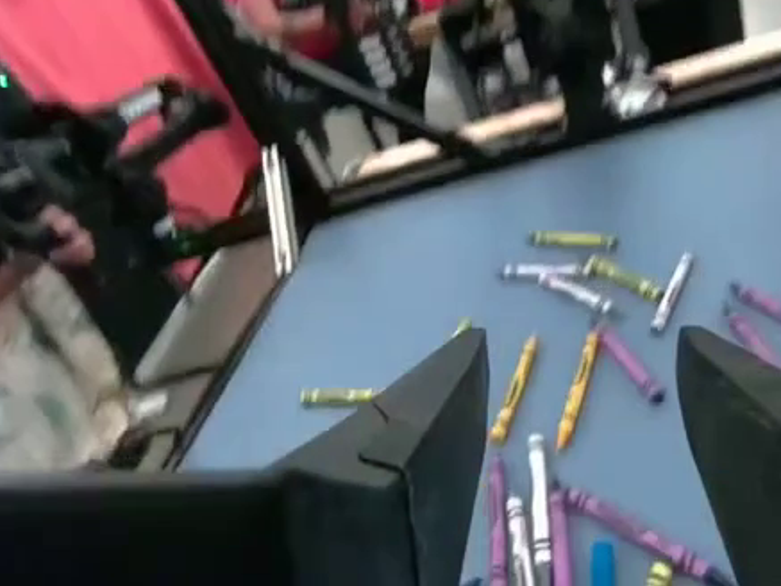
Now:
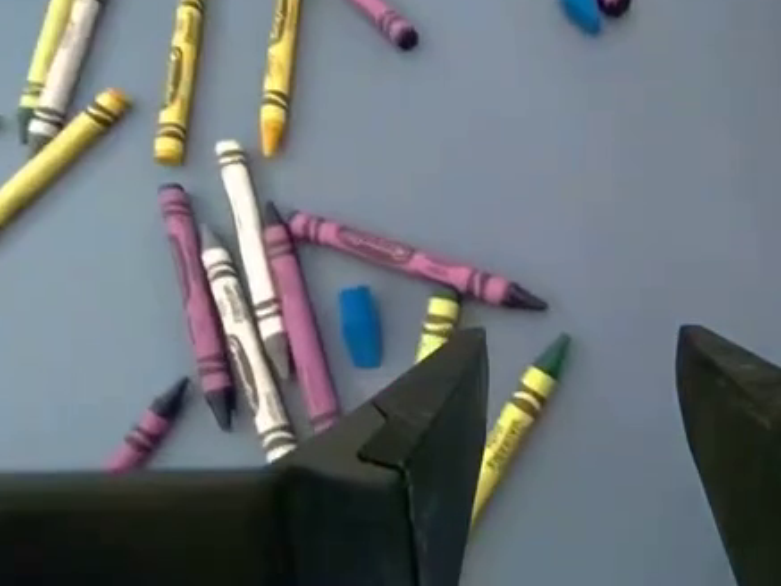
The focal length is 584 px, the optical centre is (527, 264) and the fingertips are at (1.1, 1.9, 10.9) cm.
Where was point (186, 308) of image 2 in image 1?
[491, 531]
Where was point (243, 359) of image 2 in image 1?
[521, 572]
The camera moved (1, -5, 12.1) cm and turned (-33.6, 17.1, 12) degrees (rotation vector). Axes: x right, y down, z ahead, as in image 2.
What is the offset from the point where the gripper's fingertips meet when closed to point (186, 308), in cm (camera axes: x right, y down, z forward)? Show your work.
In image 1: (491, 531)
Lens distortion: small
With the camera's turn undone = (491, 531) rotated by (33.6, -17.1, -12) degrees = (335, 196)
Parallax in x = 335 − 186 = 149 px
Pixels from centre = 335 − 527 = -192 px
Depth = (focal length × move right − pixels from centre × move ahead) ÷ parallax = (584 × 1 − (-192) × 12.1) ÷ 149 = (584 − (-2323.2)) ÷ 149 = 2907.2 ÷ 149 = 19.5 cm
Right of the camera = (x − centre x) × depth ÷ focal length = (186 − 527) × 19.5 ÷ 584 = -11.4 cm
Down from the camera = (y − centre y) × depth ÷ focal length = (308 − 264) × 19.5 ÷ 584 = 1.5 cm
From the fingertips = (right, down, depth) − fingertips = (-11.4, 1.5, 19.5) − (1.1, 1.9, 10.9) = (-12.5, -0.4, 8.6) cm
Between the fingers? no
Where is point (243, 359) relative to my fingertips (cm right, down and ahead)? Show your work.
In image 1: (521, 572)
Lens distortion: small
With the camera's turn undone = (521, 572) rotated by (33.6, -17.1, -12) degrees = (374, 222)
Parallax in y = 222 − 359 = -137 px
Pixels from centre = 222 − 264 = -42 px
Depth = (focal length × move down − pixels from centre × move ahead) ÷ parallax = (584 × (-5) − (-42) × 12.1) ÷ (-137) = (-2920 − (-508.2)) ÷ (-137) = -2411.8 ÷ (-137) = 17.6 cm
Right of the camera = (x − centre x) × depth ÷ focal length = (243 − 527) × 17.6 ÷ 584 = -8.6 cm
Down from the camera = (y − centre y) × depth ÷ focal length = (359 − 264) × 17.6 ÷ 584 = 2.9 cm
From the fingertips = (right, down, depth) − fingertips = (-8.6, 2.9, 17.6) − (1.1, 1.9, 10.9) = (-9.7, 1.0, 6.7) cm
Between the fingers? no
